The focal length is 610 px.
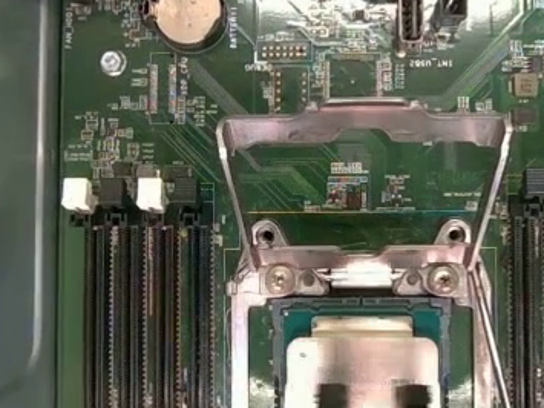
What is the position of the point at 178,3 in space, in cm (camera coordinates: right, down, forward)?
(-2.7, -5.9, 17.9)

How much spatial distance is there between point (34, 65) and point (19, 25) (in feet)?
0.041

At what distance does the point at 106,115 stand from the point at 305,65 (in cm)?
6.2

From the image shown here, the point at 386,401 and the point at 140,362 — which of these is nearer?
the point at 386,401

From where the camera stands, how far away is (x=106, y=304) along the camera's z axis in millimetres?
185

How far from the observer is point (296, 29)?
0.181m

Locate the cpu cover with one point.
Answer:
[365, 125]

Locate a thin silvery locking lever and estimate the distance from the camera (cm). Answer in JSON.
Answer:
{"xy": [498, 375], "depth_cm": 17.1}

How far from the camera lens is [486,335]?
17.1 centimetres

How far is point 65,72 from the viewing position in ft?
0.621

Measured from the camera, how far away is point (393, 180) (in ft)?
0.581

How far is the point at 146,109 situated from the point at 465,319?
112mm

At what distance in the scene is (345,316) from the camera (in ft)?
0.567

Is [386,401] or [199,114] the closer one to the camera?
[386,401]

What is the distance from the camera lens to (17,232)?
174mm

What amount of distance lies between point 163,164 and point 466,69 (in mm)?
95

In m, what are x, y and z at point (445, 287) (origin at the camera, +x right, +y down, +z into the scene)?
(0.049, 0.024, 0.169)

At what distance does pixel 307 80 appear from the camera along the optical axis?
7.10 inches
